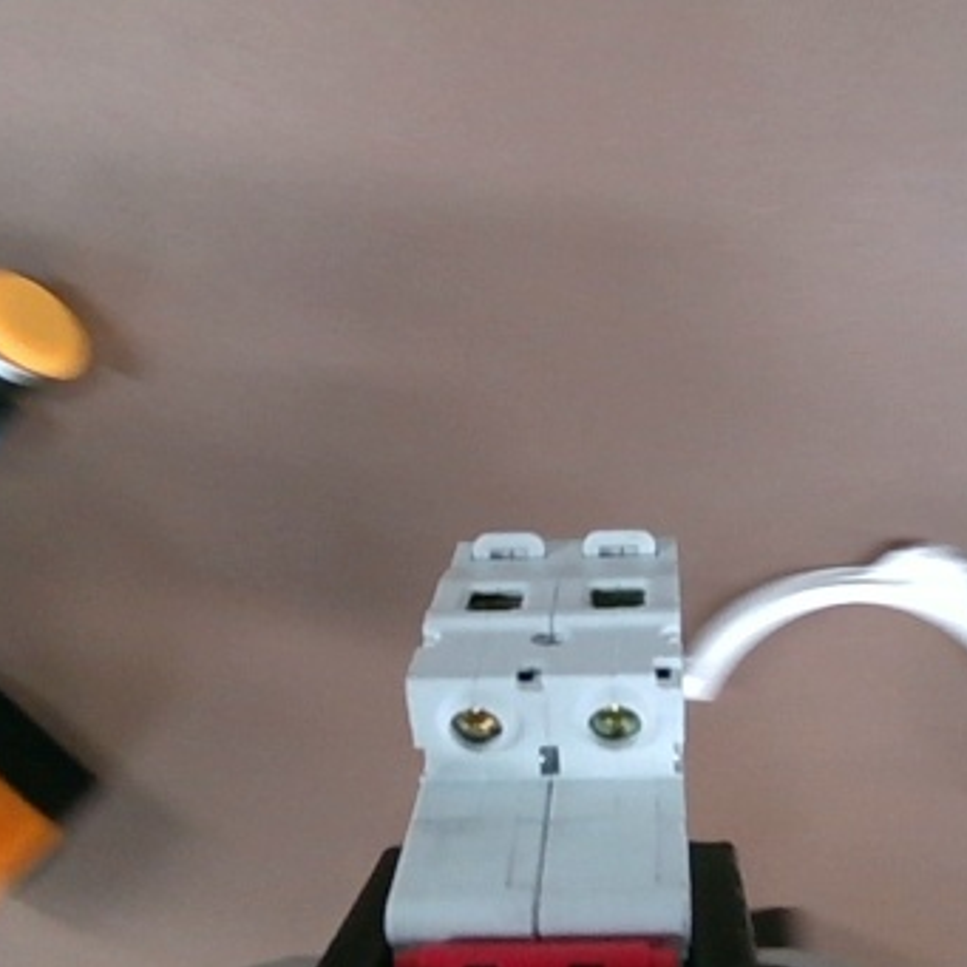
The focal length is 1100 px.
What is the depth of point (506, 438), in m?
0.36
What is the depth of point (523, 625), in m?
0.15
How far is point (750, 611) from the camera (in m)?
0.35
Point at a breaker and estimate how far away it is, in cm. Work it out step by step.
Location: (537, 928)
Opposite edges: (406, 842), (684, 842)
Size in the image = 684 - 406 = 278 px
Actual size: about 3.4 cm
Distance from the camera = focal length * actual size / size in the image = 1100 * 3.4 / 278 = 13.5 cm
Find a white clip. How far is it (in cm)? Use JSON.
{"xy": [934, 582], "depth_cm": 34.5}
